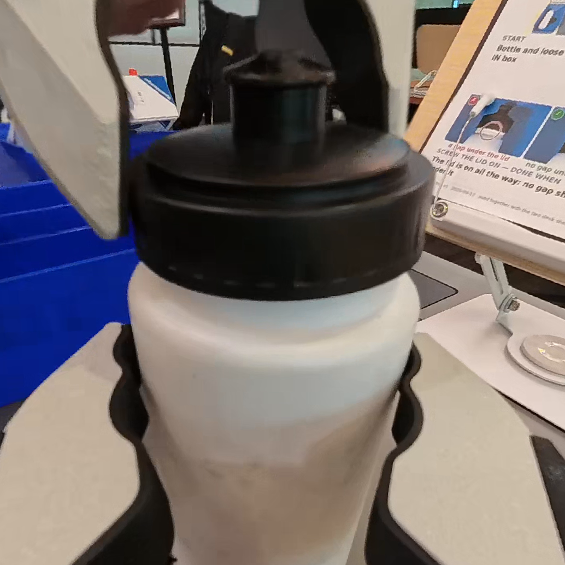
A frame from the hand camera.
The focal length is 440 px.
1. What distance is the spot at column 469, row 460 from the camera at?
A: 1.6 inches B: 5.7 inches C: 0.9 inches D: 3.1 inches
D: 3.1 inches
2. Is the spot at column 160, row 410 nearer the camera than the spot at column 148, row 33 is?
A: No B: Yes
B: Yes
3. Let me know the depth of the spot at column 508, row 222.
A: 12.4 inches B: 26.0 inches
A: 12.4 inches
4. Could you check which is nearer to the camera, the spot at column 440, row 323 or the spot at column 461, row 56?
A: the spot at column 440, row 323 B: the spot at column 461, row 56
B: the spot at column 461, row 56
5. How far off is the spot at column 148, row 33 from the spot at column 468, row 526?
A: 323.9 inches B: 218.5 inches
B: 218.5 inches
